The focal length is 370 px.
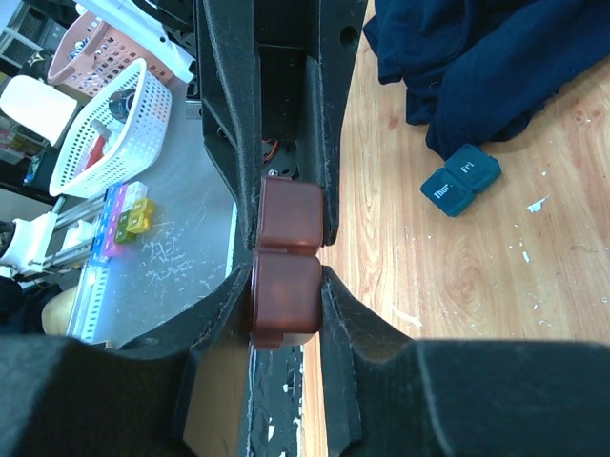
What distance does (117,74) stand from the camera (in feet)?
2.60

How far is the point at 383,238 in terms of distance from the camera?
36.3cm

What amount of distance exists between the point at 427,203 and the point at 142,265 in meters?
0.48

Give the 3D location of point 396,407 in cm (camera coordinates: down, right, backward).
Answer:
(1.9, 1.0, -3.9)

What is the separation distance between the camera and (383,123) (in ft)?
1.36

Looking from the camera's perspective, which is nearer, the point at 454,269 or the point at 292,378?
the point at 454,269

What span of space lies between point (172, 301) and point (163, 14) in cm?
38.3

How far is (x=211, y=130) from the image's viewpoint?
0.601 ft

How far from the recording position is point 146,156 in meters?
0.71

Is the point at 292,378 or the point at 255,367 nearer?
the point at 292,378

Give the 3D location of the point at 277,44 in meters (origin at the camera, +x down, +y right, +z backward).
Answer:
(-0.080, -0.011, -0.162)

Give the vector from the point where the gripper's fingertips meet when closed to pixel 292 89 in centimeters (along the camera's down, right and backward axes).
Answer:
(-8.5, 0.2, -2.8)

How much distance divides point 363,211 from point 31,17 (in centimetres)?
442.4

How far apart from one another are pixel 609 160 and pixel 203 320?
0.32 m

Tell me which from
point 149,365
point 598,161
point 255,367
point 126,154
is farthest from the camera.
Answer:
point 126,154

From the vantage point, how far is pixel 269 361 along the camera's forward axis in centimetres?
39.5

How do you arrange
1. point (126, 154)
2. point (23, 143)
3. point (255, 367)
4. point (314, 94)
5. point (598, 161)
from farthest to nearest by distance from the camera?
point (23, 143) > point (126, 154) > point (255, 367) > point (598, 161) > point (314, 94)

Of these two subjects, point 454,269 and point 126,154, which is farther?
point 126,154

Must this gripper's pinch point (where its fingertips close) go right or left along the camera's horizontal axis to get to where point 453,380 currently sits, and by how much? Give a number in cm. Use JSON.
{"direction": "right", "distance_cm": 2.0}

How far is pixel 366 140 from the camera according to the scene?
42.1cm

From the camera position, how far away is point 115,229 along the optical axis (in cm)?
68.2

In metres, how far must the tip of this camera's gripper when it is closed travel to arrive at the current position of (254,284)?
0.04

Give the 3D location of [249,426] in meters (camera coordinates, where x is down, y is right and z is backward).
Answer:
(0.207, -0.055, -0.382)

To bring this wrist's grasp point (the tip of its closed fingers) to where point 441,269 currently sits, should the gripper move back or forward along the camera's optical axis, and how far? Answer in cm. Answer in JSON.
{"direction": "forward", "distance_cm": 16.8}

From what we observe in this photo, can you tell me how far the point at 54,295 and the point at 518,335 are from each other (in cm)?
110.6

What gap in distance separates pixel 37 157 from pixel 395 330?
195.68 inches

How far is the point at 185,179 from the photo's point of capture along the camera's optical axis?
63.8 centimetres
